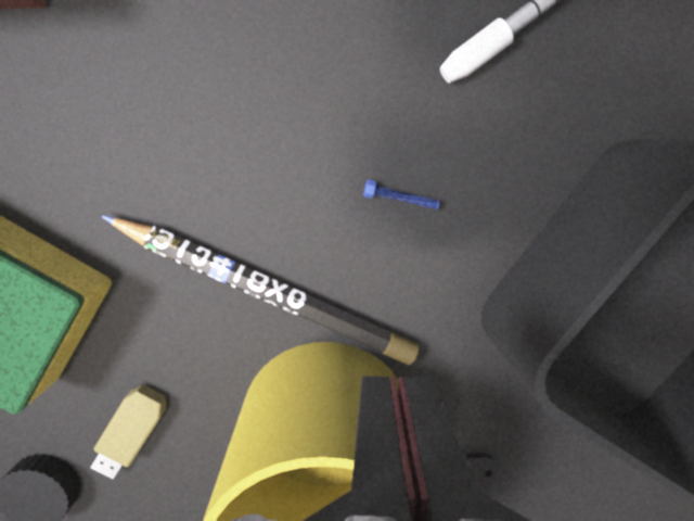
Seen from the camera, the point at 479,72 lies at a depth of 7 inches.
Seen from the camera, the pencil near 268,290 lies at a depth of 8 inches.
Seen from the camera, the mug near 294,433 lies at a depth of 6 inches.
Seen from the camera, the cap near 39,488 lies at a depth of 8 inches.
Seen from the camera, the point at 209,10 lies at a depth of 7 inches.
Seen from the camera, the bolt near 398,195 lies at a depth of 7 inches.
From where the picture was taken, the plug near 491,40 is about 7 inches away.
